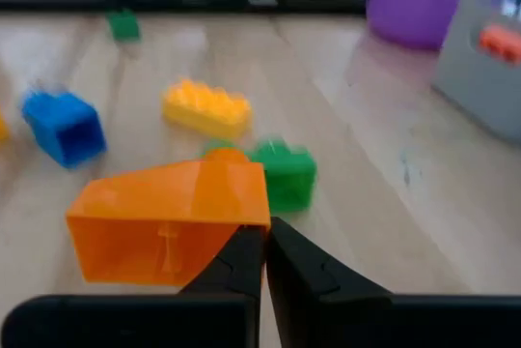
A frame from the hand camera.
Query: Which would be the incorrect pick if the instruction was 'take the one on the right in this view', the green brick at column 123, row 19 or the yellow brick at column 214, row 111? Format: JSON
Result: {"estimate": "the green brick"}
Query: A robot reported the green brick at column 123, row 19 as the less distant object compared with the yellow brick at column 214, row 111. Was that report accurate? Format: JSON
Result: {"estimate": "no"}
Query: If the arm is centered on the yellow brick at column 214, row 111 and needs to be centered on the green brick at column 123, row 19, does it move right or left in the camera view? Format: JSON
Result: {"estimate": "left"}
